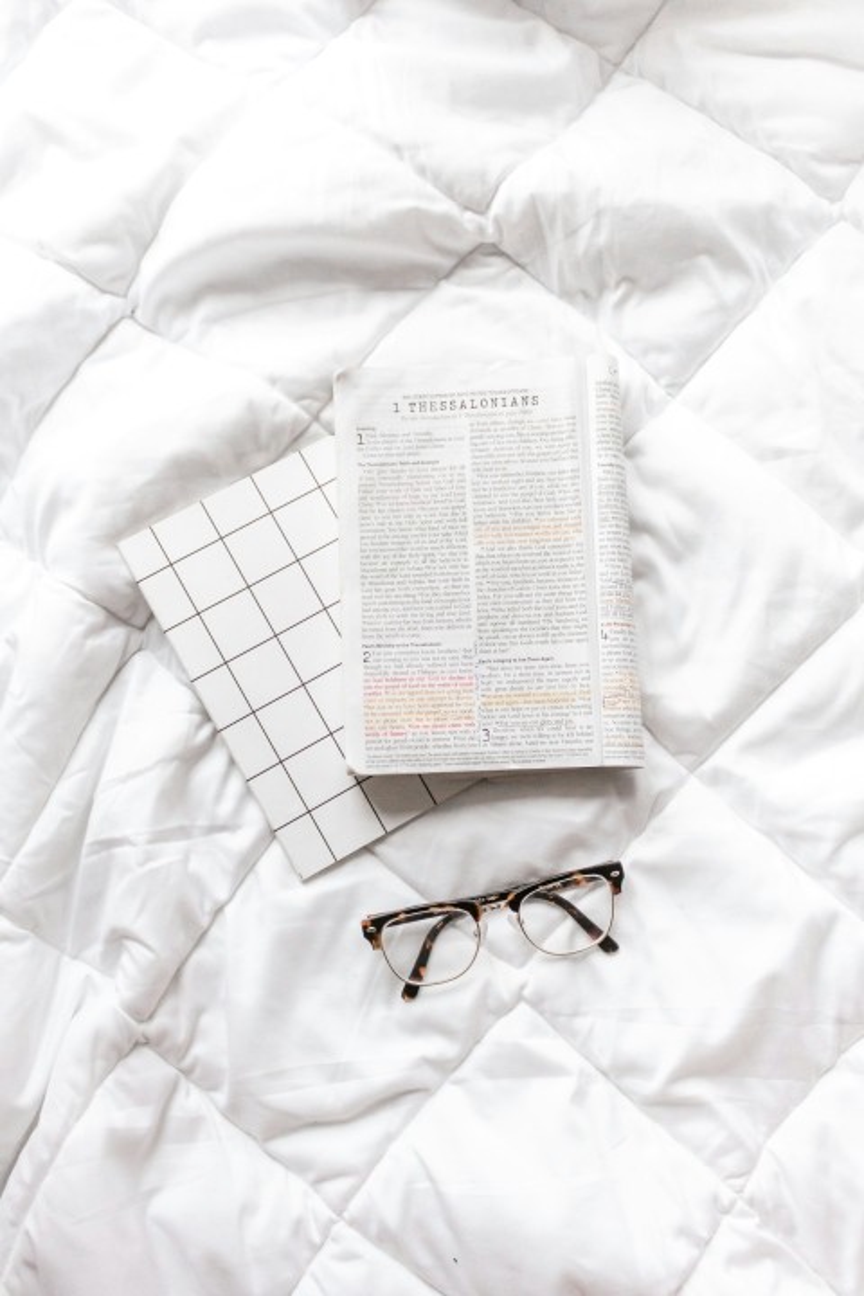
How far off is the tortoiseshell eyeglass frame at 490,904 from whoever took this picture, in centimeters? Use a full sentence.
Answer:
The tortoiseshell eyeglass frame at 490,904 has a depth from the camera of 89.7 cm.
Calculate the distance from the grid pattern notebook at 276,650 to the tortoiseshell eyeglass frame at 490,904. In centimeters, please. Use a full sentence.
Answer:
The direct distance between the grid pattern notebook at 276,650 and the tortoiseshell eyeglass frame at 490,904 works out to 18.3 cm.
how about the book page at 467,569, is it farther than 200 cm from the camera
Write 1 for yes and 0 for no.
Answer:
0
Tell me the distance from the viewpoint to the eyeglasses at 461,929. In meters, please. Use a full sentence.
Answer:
Along the camera's viewing axis, the eyeglasses at 461,929 is 0.899 m out.
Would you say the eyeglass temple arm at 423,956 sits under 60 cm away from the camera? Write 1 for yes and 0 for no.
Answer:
0
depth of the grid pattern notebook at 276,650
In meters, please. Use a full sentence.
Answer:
The range from the camera to the grid pattern notebook at 276,650 is 0.940 m.
